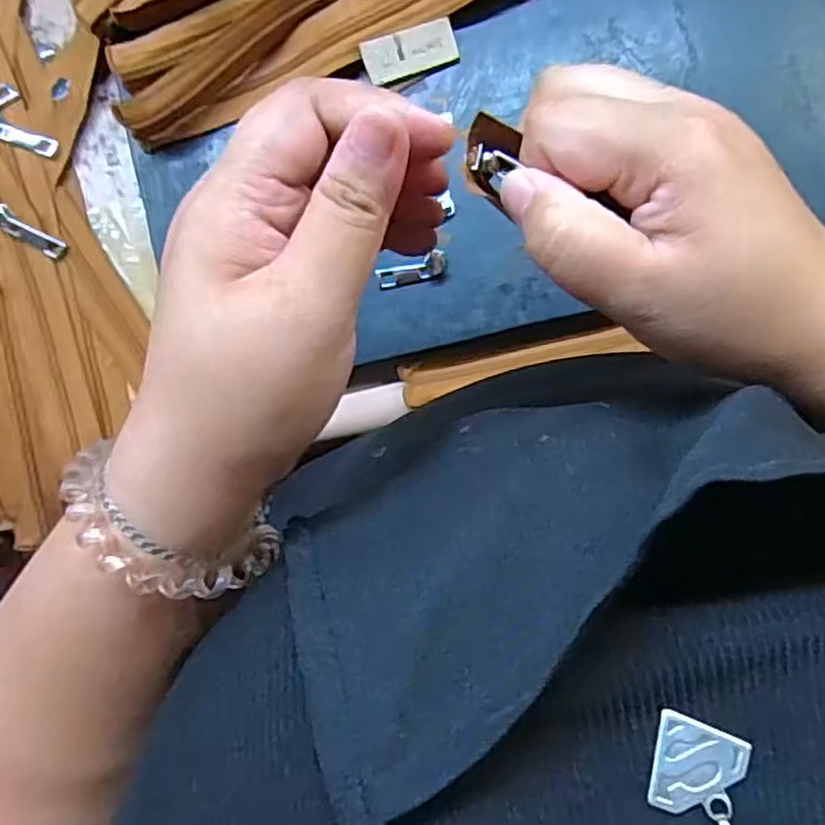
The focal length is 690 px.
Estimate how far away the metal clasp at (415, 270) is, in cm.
37.1
